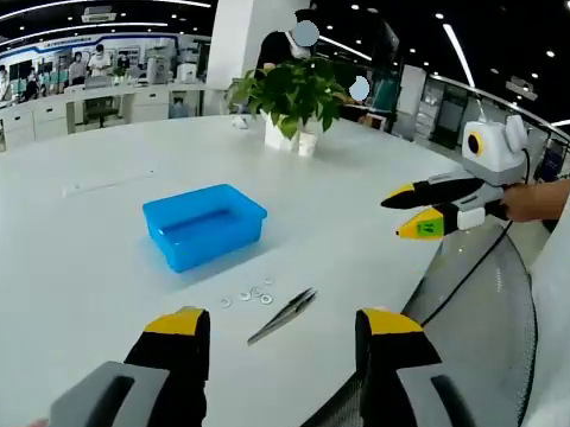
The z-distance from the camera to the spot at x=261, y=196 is 21.1in.
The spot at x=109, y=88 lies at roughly 89.3in from the camera.
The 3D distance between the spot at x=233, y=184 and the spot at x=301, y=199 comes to 6.2in.
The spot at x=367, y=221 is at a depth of 20.5in.
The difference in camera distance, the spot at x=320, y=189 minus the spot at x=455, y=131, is -145.4in.
